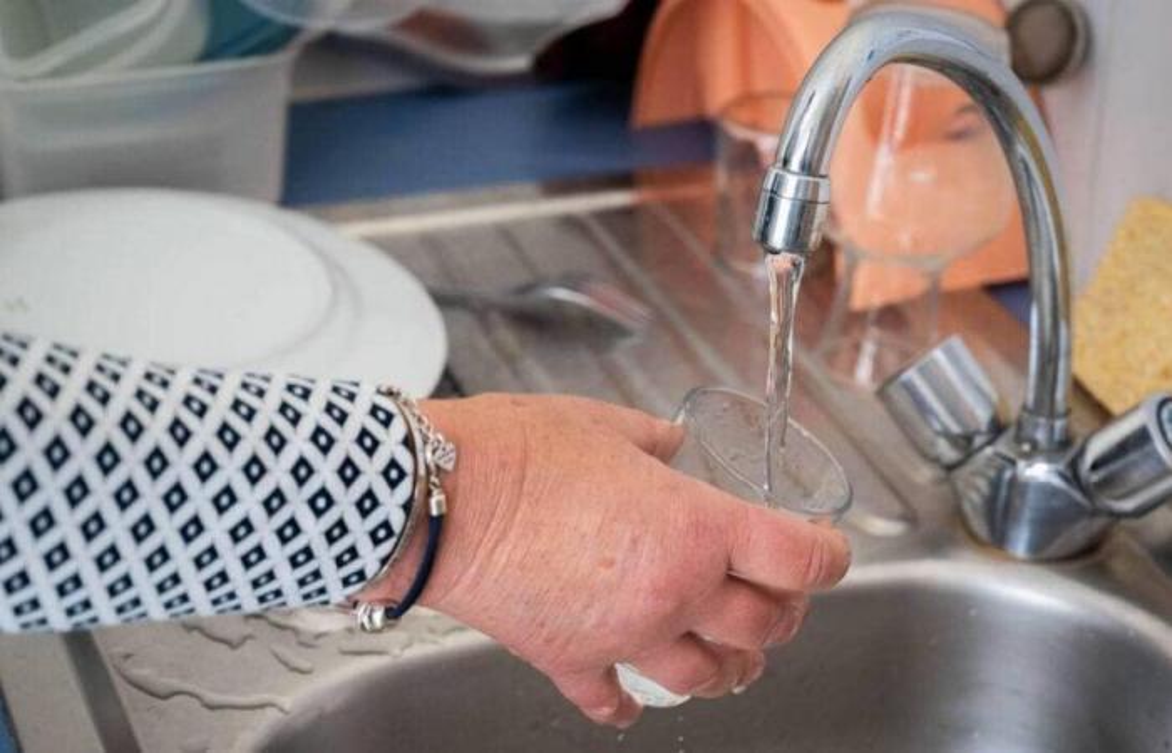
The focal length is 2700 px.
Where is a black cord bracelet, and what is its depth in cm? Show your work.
Position in the image: (422, 569)
Endpoints: (397, 618), (442, 516)
Span in the image = √((442 - 397)² + (618 - 516)²) = 111 px
Real span ≈ 3.3 cm
Distance = focal length × real span / span in the image = 2700 × 3.3 / 111 = 80.3 cm
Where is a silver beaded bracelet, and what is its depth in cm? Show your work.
Position in the image: (426, 494)
Endpoints: (389, 626), (431, 422)
Span in the image = √((431 - 389)² + (626 - 422)²) = 208 px
Real span ≈ 6.1 cm
Distance = focal length × real span / span in the image = 2700 × 6.1 / 208 = 79.2 cm
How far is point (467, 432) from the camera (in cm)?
81.3
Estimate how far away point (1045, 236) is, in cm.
91.9
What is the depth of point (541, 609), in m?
0.800
